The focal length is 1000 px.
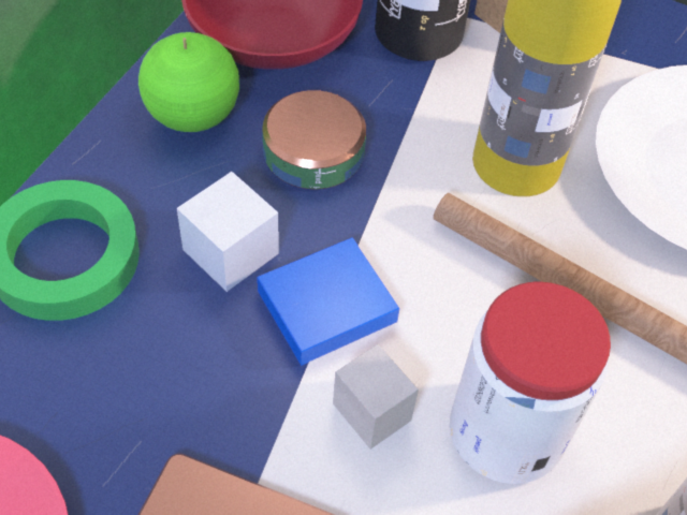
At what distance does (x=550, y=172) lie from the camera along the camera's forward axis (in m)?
0.807

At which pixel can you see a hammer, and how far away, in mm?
(636, 315), 736 mm

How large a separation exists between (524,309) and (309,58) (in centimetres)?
35.3

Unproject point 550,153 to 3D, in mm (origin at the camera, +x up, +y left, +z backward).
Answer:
(81, -162, -784)

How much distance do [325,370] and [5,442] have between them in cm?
22.3

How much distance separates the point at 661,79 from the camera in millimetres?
886

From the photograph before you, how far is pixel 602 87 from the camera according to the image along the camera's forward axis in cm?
90.3

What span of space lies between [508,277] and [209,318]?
23.2 cm

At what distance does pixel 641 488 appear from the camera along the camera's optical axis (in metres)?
0.683

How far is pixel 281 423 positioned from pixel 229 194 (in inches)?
6.88

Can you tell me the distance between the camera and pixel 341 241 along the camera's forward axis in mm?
766

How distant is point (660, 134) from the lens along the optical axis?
34.14 inches

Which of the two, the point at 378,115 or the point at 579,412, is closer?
the point at 579,412

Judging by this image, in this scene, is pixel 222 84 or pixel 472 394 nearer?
pixel 472 394

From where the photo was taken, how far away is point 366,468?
68.3cm

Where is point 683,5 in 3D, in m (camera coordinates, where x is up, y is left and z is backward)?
(0.245, -0.331, -0.973)

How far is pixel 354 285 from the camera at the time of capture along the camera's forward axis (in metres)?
0.743
